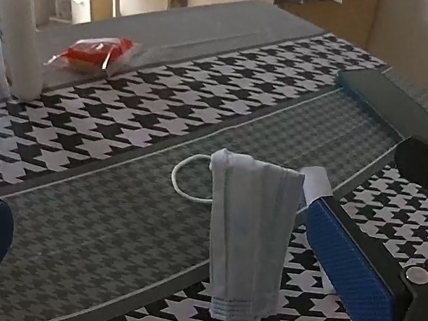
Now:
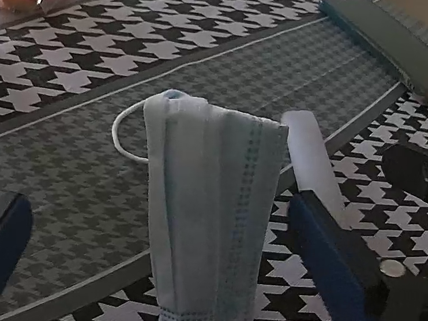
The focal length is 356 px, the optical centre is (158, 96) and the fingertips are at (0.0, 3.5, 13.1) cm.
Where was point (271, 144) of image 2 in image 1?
[293, 189]
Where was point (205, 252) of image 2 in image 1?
[248, 258]
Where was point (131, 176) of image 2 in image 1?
[187, 211]
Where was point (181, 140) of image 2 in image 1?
[236, 182]
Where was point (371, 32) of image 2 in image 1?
[377, 101]
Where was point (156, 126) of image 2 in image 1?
[219, 172]
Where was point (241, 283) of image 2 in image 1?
[270, 285]
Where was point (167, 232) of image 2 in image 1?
[224, 243]
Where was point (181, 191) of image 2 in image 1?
[234, 216]
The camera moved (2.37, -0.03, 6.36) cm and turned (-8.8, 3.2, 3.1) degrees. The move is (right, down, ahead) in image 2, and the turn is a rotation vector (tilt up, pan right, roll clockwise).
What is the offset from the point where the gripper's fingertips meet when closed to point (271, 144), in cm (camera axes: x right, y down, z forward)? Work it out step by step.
Same point in image 1: (293, 189)
Lens distortion: too large to triangulate
Depth by eye ~ 11.7 cm
Right of the camera ~ 3.9 cm
Down from the camera ~ 1.7 cm
From the fingertips = (right, down, depth) - fingertips = (3.9, 1.7, 11.7) - (0.0, 3.5, 13.1) = (3.9, -1.8, -1.4) cm
Between the fingers? no
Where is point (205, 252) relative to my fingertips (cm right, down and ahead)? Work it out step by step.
Same point in image 1: (248, 258)
Lens distortion: too large to triangulate
Depth by eye ~ 11.2 cm
Right of the camera ~ 1.6 cm
Down from the camera ~ 5.3 cm
From the fingertips = (right, down, depth) - fingertips = (1.6, 5.3, 11.2) - (0.0, 3.5, 13.1) = (1.6, 1.8, -1.9) cm
Between the fingers? maybe
